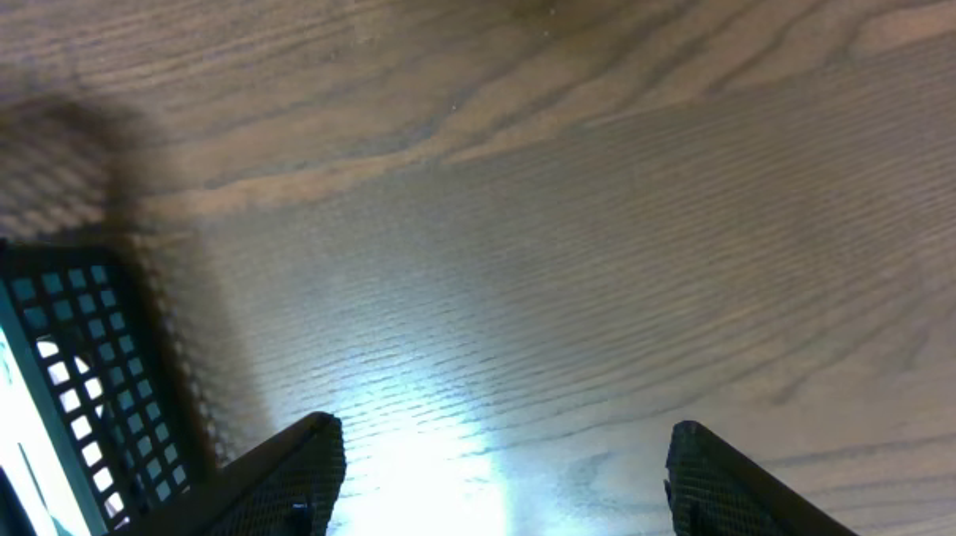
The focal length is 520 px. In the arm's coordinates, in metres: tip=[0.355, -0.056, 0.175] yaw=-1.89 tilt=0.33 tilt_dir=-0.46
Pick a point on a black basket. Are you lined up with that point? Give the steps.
Black basket: pixel (79, 334)
Going straight down, the gripper lands at: (487, 299)
Gap right in the picture: about -0.181 m
Gap up in the picture: about -0.008 m
Picture right, in the arm's axes = (cos(yaw), sin(yaw)) = (cos(-1.89), sin(-1.89)) = (-0.314, -0.949)
Picture up, in the arm's axes = (-sin(yaw), cos(yaw)) = (0.949, -0.314)
Move = gap right * picture right + gap up * picture up = -0.181 * (-0.314, -0.949) + (-0.008) * (0.949, -0.314) = (0.049, 0.174) m
Target = tip + move = (0.355, -0.056) + (0.049, 0.174) = (0.404, 0.118) m
Length of the move = sqrt(0.049^2 + 0.174^2) = 0.181 m
Lined up (within 0.02 m)? 0.181 >= 0.02, so no
